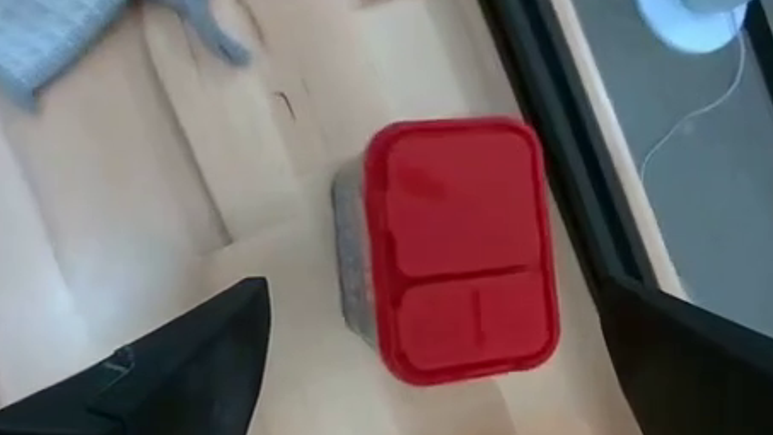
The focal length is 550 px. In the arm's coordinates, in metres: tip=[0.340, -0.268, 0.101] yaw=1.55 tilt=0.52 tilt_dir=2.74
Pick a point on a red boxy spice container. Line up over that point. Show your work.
Red boxy spice container: pixel (461, 249)
Going straight down, the gripper lands at: (418, 300)
Offset right in the picture ≈ 0.012 m
Offset up in the picture ≈ 0.012 m
Picture right, in the arm's axes = (cos(yaw), sin(yaw)) = (cos(1.55), sin(1.55)) = (0.021, 1.000)
Picture up, in the arm's axes = (-sin(yaw), cos(yaw)) = (-1.000, 0.021)
Move = offset right × picture right + offset up × picture up = 0.012 × (0.021, 1.000) + 0.012 × (-1.000, 0.021) = (-0.012, 0.012) m
New position = tip + move = (0.340, -0.268) + (-0.012, 0.012) = (0.328, -0.256) m
Distance to move = √((-0.012)² + 0.012²) = 0.017 m
Lined up before moving (within 0.02 m)? 0.017 < 0.02, so yes
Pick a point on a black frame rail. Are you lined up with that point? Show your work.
Black frame rail: pixel (538, 96)
Going straight down, the gripper lands at: (418, 300)
Offset right in the picture ≈ 0.069 m
Offset up in the picture ≈ 0.080 m
Picture right, in the arm's axes = (cos(yaw), sin(yaw)) = (cos(1.55), sin(1.55)) = (0.021, 1.000)
Picture up, in the arm's axes = (-sin(yaw), cos(yaw)) = (-1.000, 0.021)
Move = offset right × picture right + offset up × picture up = 0.069 × (0.021, 1.000) + 0.080 × (-1.000, 0.021) = (-0.079, 0.071) m
New position = tip + move = (0.340, -0.268) + (-0.079, 0.071) = (0.261, -0.197) m
Distance to move = √((-0.079)² + 0.071²) = 0.106 m
Lined up (within 0.02 m)? 0.106 ≥ 0.02, so no
